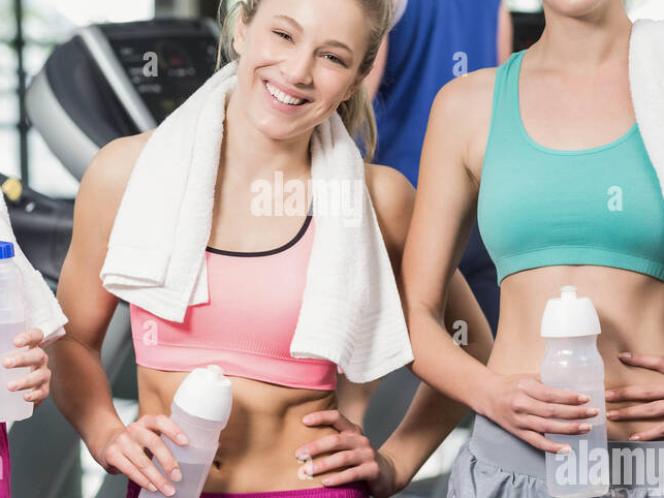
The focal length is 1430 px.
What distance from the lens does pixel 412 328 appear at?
1452mm

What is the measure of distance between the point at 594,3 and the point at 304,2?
10.8 inches

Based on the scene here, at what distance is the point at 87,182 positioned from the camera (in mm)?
1483

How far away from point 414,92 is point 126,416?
1.64m

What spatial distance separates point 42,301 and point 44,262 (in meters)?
0.74

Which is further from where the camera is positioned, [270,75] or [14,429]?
[14,429]

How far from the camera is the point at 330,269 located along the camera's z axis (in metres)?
1.38

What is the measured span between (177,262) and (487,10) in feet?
3.77

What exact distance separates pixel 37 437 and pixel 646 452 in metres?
1.10

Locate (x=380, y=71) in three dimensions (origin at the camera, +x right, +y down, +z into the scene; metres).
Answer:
(0.08, -0.28, 2.27)

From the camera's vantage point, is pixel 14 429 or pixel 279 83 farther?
pixel 14 429

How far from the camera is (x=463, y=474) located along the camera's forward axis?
1417 mm

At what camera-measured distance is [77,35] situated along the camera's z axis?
2.57 m

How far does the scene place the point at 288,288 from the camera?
140cm

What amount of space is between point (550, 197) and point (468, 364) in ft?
0.61

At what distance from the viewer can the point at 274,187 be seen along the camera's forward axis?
1.44m

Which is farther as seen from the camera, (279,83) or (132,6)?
(132,6)

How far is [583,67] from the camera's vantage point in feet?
4.57

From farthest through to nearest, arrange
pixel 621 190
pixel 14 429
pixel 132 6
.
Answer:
pixel 132 6, pixel 14 429, pixel 621 190

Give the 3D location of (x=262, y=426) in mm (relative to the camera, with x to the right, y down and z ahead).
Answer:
(-68, 175, 1412)

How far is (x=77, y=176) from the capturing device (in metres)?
2.32

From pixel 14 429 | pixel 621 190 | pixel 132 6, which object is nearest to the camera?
pixel 621 190

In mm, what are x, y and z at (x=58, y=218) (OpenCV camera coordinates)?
(-409, -46, 2136)
